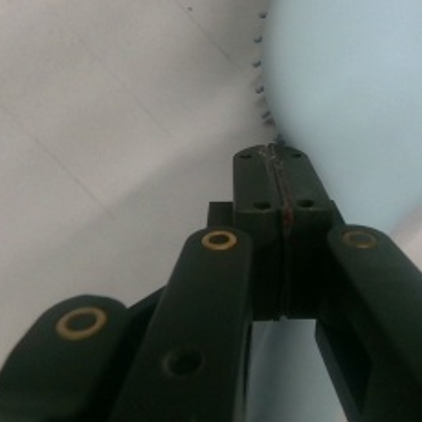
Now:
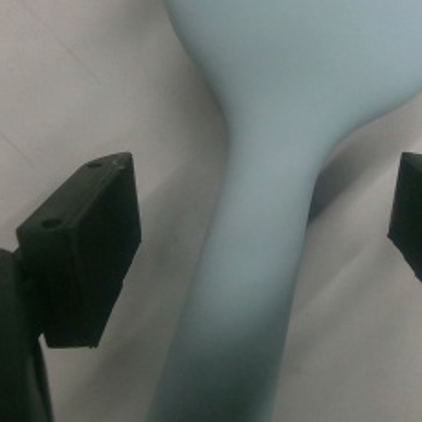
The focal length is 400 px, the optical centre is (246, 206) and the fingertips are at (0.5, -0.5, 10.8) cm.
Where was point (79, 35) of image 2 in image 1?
[156, 95]
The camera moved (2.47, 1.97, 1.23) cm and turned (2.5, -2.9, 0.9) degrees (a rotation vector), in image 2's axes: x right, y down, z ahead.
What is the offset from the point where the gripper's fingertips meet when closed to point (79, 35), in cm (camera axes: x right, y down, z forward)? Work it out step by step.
In image 1: (156, 95)
Lens distortion: small
Corrected for the turn = (156, 95) rotated by (-2.5, 2.9, -0.9) degrees = (176, 116)
Disparity in x = 176 - 79 = 97 px
Pixels from centre = 176 - 246 = -70 px
Depth = (focal length * move right - pixels from centre * move ahead) / disparity = (400 * 2.47 - (-70) * 1.23) / 97 = (988 - (-86.1)) / 97 = 1074.1 / 97 = 11.1 cm
Right of the camera = (x - centre x) * depth / focal length = (79 - 246) * 11.1 / 400 = -4.6 cm
Down from the camera = (y - centre y) * depth / focal length = (35 - 206) * 11.1 / 400 = -4.7 cm
From the fingertips = (right, down, depth) - fingertips = (-4.6, -4.7, 11.1) - (0.5, -0.5, 10.8) = (-5.1, -4.2, 0.3) cm
Would closing now pinch that exact spot? no
